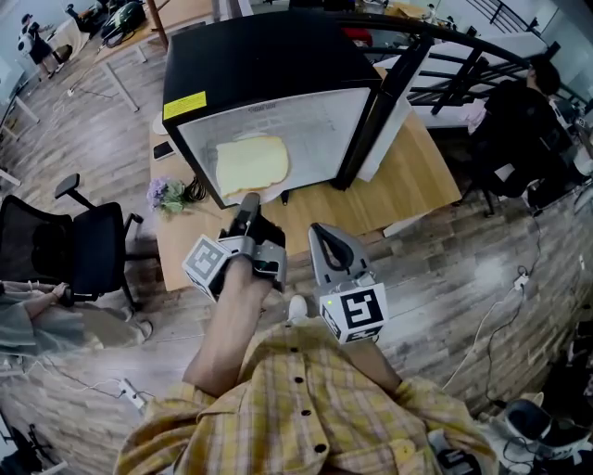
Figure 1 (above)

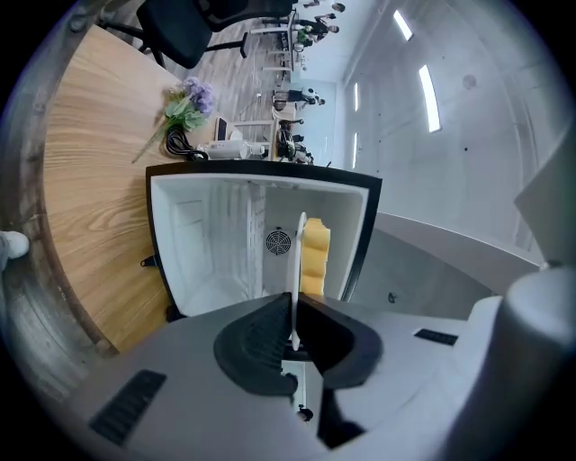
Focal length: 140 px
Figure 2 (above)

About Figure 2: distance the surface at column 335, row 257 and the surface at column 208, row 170 0.291 metres
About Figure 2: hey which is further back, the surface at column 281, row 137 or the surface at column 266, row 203 the surface at column 281, row 137
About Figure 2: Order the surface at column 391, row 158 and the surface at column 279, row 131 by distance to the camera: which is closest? the surface at column 279, row 131
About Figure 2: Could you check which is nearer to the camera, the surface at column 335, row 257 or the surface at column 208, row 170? the surface at column 208, row 170
